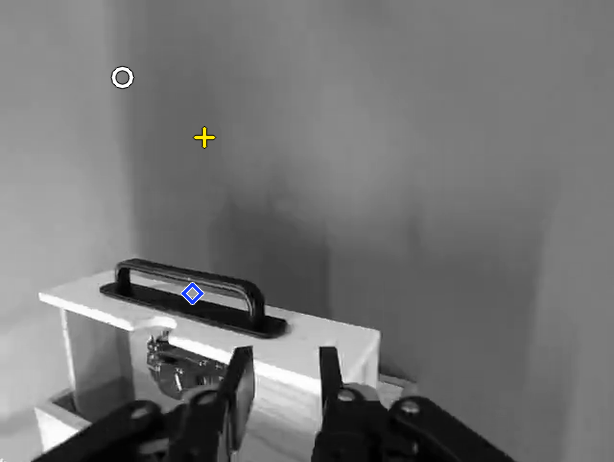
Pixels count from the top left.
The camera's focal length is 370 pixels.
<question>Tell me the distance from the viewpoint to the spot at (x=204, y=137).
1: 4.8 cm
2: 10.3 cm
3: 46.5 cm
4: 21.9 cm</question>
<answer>3: 46.5 cm</answer>
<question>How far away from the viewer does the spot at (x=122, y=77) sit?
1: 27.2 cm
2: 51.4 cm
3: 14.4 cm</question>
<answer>2: 51.4 cm</answer>
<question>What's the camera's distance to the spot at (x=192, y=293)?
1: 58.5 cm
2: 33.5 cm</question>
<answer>2: 33.5 cm</answer>
